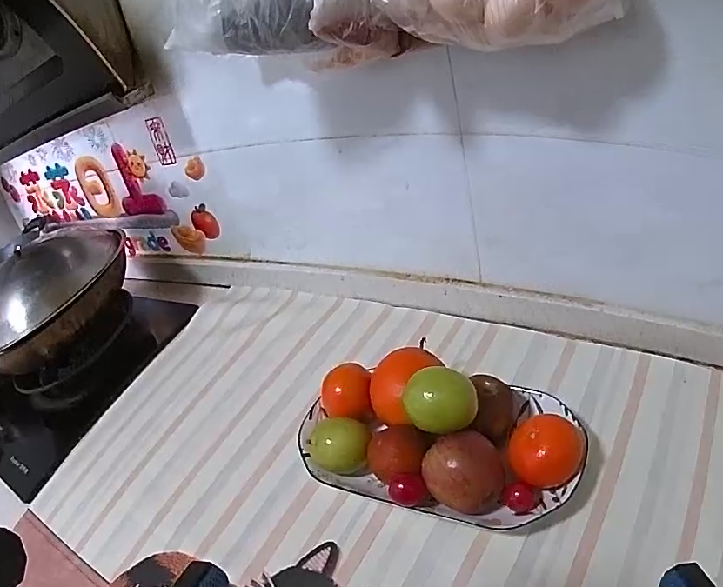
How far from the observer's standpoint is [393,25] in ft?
1.356

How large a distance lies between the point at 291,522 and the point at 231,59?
0.533 m

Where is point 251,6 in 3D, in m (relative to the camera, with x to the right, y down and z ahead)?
(-0.101, -0.252, 0.413)

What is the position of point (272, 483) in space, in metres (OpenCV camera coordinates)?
(-0.093, 0.187, 0.515)

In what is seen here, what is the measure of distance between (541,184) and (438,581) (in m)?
0.385

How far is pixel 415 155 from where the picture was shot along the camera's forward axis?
0.575 metres

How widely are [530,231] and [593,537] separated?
319 mm

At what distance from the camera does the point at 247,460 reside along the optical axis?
55.0cm

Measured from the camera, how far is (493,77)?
0.474 m

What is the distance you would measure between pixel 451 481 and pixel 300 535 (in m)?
0.159

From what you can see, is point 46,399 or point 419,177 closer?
point 419,177

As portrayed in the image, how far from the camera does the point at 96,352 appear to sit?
0.722 meters

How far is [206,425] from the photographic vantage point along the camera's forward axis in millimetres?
613

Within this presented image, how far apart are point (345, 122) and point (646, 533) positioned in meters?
0.516

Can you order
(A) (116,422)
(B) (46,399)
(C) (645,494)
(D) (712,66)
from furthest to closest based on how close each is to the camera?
(B) (46,399) → (A) (116,422) → (C) (645,494) → (D) (712,66)

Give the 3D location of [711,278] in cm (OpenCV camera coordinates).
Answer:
(34.3, -3.1, 45.9)

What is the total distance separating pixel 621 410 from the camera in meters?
0.478

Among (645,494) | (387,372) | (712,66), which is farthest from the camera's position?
(387,372)

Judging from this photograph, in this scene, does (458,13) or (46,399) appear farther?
(46,399)

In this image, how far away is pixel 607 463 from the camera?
0.433 meters

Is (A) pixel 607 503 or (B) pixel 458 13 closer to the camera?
(B) pixel 458 13

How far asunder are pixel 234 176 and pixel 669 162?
1.798ft

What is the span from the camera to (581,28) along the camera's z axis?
361mm
